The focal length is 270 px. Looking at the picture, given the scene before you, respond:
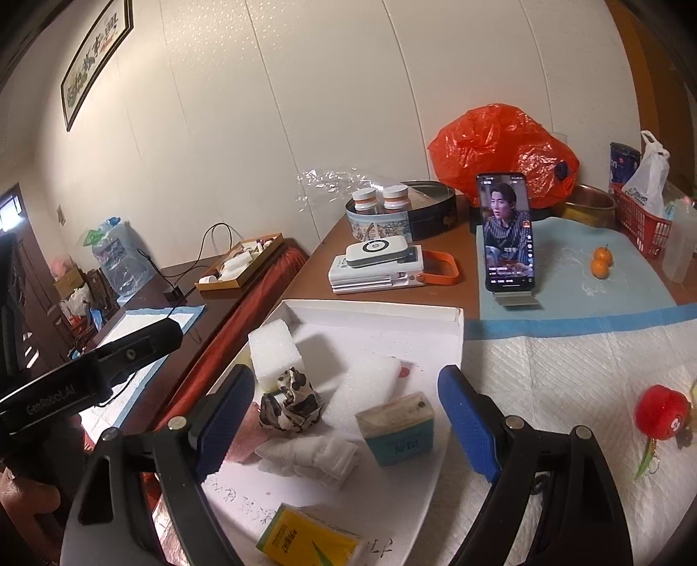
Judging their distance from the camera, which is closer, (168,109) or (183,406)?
(183,406)

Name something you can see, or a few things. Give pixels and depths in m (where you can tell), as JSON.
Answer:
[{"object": "red plush fruit", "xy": [662, 412]}, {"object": "white mat", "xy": [566, 375], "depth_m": 0.205}]

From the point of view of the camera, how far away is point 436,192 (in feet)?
1.93

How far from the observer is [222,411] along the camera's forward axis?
0.08m

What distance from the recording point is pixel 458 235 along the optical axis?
1.650 ft

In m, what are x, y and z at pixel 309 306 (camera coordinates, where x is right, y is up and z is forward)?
(-0.051, -0.018, 0.378)

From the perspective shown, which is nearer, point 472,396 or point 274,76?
point 472,396

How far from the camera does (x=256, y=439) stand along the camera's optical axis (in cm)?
22.2

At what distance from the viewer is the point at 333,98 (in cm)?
60.5

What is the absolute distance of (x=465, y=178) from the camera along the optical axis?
0.45 meters

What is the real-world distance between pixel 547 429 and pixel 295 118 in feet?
2.89

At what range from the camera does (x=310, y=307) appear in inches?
14.88

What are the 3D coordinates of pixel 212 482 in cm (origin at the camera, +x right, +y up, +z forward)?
(-14.3, -20.1, 20.8)

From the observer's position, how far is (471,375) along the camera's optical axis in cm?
25.3

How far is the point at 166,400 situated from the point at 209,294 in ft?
1.29

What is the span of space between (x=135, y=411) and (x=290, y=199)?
2.516 feet

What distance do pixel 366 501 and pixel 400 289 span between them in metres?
0.30

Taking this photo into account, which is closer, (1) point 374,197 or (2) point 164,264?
(1) point 374,197
